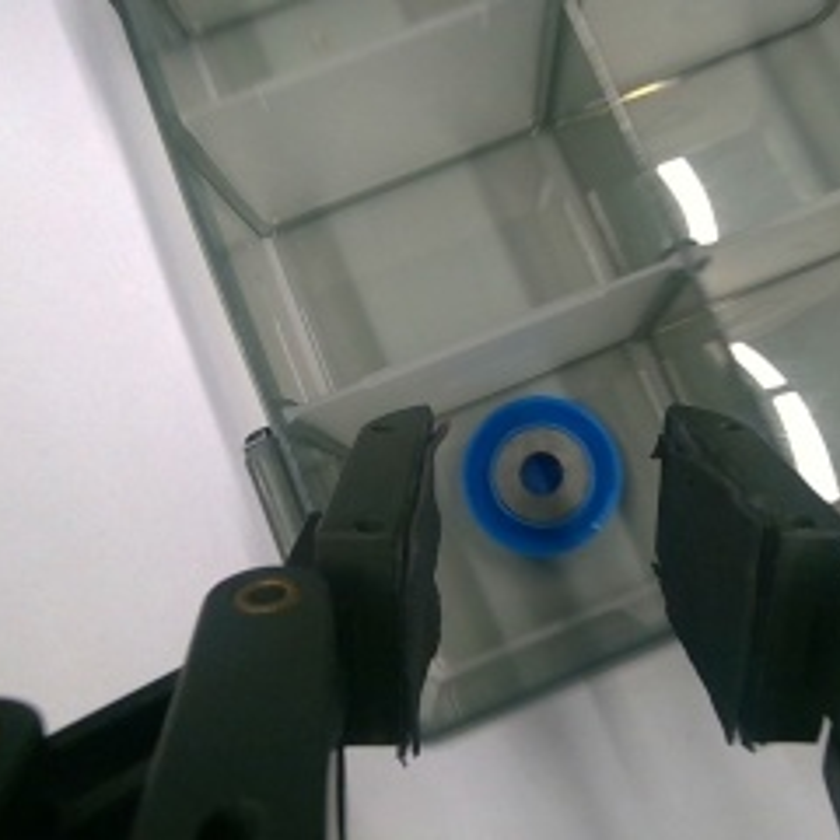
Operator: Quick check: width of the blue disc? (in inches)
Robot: About 1.1 in.
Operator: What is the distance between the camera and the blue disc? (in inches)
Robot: About 5.5 in.
